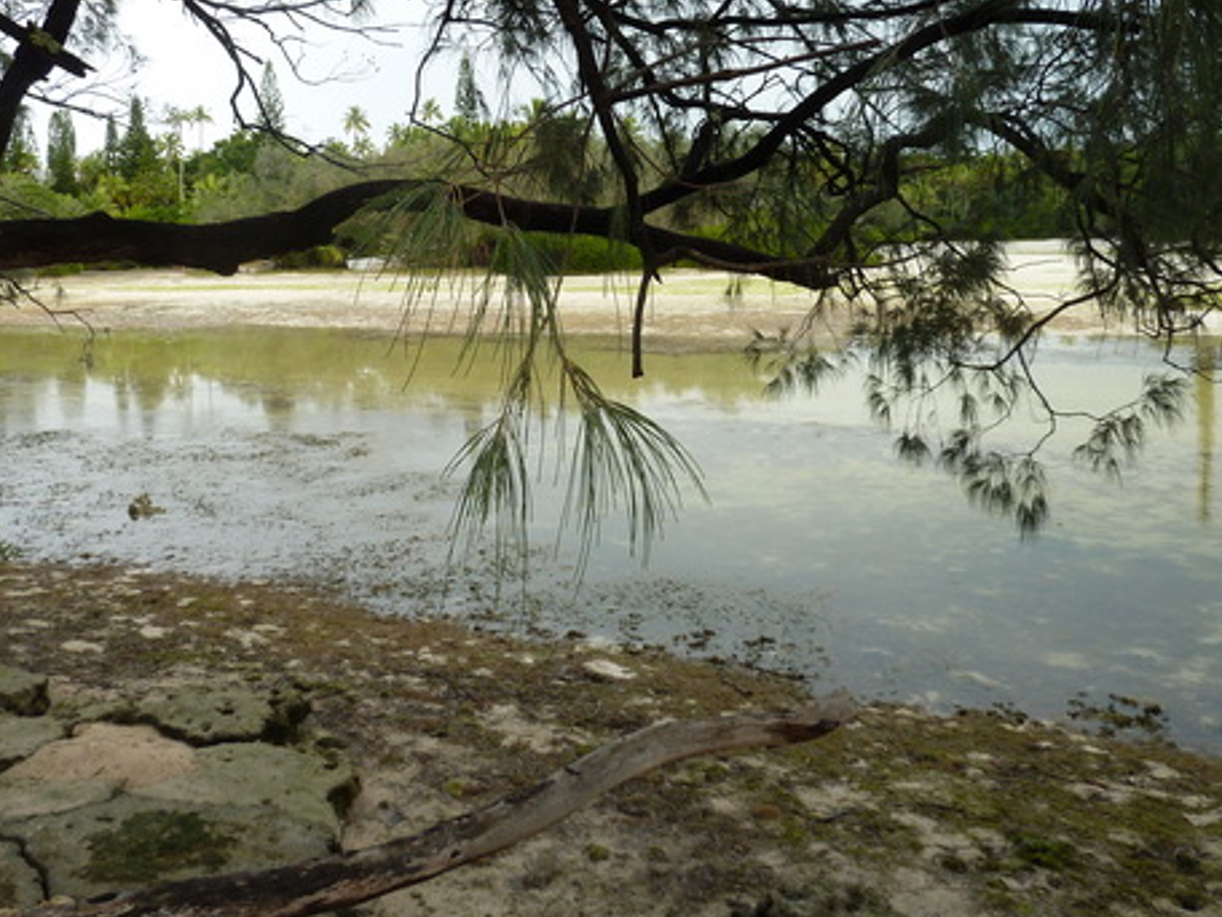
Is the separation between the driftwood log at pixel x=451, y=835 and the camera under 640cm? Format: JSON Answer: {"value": true}
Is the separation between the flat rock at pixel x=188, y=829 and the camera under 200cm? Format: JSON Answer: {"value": false}
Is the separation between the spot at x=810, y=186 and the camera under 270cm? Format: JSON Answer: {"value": false}
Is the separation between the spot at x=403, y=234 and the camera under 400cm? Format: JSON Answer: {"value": true}
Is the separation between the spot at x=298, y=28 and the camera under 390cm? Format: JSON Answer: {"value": false}
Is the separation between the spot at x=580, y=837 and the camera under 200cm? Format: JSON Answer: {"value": false}
